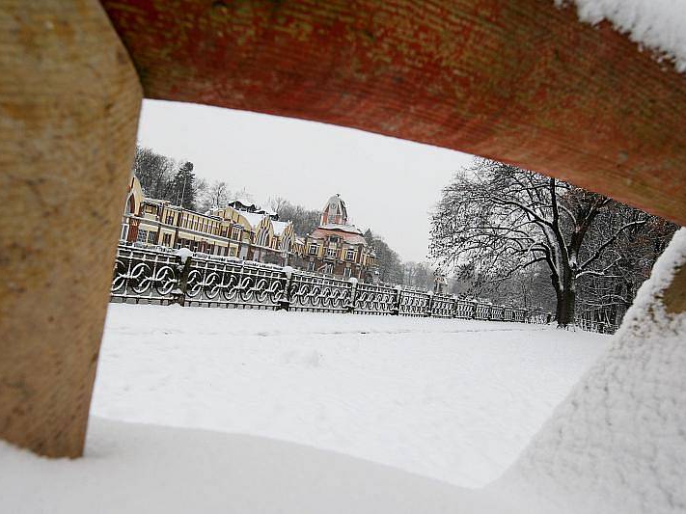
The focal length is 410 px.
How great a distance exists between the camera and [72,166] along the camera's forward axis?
94cm

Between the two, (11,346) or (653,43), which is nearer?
(11,346)

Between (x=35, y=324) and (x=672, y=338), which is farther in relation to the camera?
(x=672, y=338)

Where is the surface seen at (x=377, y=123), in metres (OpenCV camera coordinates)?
(0.11, -0.41, 1.27)

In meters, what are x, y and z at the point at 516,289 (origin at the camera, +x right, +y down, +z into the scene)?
(22.30, 4.21, 52.74)

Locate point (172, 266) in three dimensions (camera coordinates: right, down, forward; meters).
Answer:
(-4.57, 0.26, 11.16)

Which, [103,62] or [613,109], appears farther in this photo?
[613,109]

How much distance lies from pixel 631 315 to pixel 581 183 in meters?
1.30

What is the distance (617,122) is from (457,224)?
21521 millimetres

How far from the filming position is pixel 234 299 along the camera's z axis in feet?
42.4

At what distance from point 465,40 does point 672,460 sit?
1867 millimetres

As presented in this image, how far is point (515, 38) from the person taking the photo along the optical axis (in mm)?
1096

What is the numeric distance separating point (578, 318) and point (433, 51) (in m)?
41.8

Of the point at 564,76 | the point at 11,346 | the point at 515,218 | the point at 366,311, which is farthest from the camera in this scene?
the point at 515,218

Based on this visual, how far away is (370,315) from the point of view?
685 inches

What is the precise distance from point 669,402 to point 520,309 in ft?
111

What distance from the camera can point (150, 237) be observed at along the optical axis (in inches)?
1597

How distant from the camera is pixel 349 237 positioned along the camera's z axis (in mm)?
66616

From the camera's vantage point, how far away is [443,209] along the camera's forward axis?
75.3 ft

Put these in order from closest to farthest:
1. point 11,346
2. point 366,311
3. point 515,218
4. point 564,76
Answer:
point 11,346 < point 564,76 < point 366,311 < point 515,218

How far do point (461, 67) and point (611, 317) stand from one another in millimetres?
40869

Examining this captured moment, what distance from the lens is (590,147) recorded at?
4.29 ft

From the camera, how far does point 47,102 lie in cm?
86
